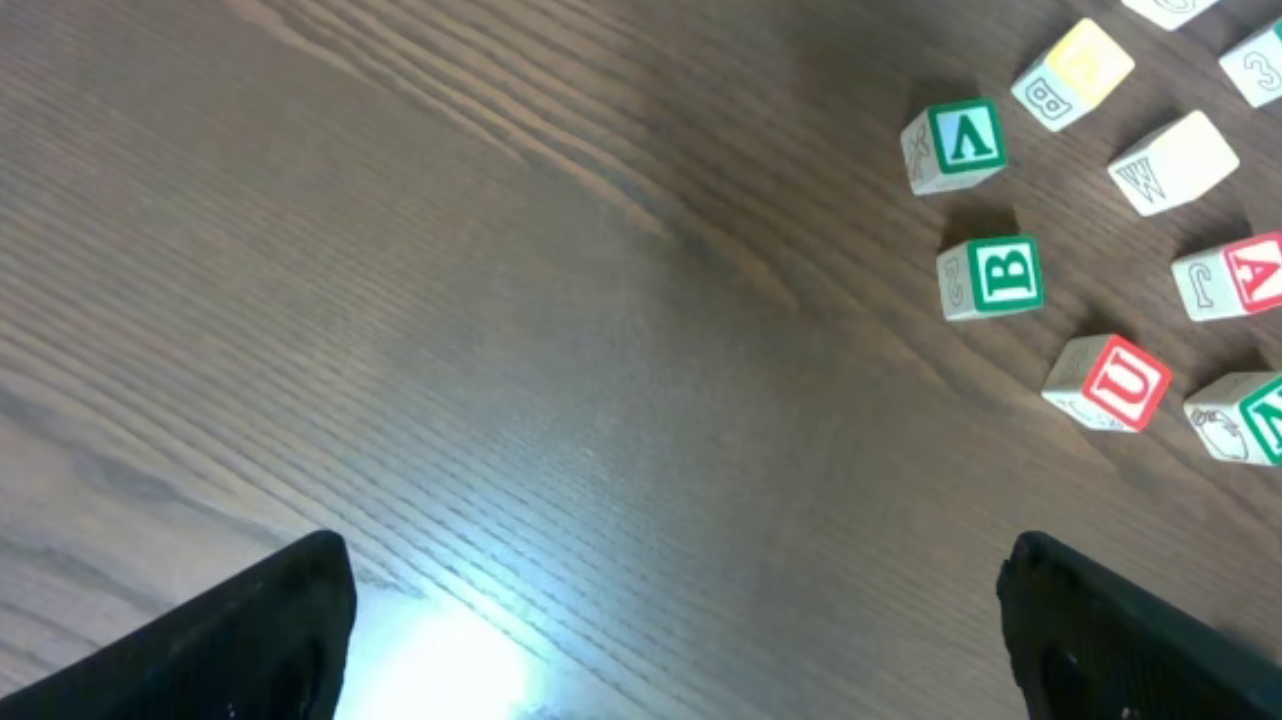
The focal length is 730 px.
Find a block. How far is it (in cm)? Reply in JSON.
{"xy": [1080, 70], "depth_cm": 30.7}
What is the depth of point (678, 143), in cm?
32.5
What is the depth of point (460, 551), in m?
0.301
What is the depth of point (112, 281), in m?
0.305
